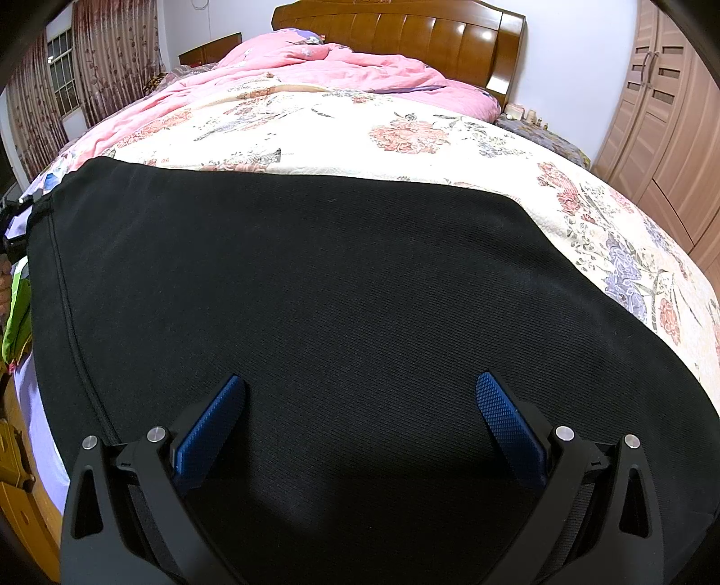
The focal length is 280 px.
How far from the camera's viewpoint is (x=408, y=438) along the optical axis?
0.095 meters

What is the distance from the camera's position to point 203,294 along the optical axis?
0.135m

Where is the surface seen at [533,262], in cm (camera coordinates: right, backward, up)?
(9.6, -13.4, 2.1)

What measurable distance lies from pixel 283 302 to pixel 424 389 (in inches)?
3.02

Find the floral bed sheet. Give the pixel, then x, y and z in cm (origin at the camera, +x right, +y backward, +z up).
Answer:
[405, 134], at (4.8, -26.8, 18.3)

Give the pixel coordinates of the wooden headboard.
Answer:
(405, 32)

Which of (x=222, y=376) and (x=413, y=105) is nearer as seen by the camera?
(x=222, y=376)

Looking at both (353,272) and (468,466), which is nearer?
(468,466)

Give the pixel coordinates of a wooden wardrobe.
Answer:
[665, 112]

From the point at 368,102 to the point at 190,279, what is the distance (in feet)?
1.194

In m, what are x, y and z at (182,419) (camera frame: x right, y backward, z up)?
(-0.058, -0.071, -0.039)

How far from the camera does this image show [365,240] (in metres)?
0.151

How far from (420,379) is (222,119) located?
497 millimetres

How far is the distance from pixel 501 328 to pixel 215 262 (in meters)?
0.158

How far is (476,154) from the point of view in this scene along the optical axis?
0.820 feet

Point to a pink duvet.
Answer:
[338, 67]

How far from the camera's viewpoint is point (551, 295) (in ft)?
0.390

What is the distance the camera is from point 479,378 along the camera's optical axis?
103 mm

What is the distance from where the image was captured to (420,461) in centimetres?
9.0

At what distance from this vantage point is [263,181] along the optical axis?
191 millimetres
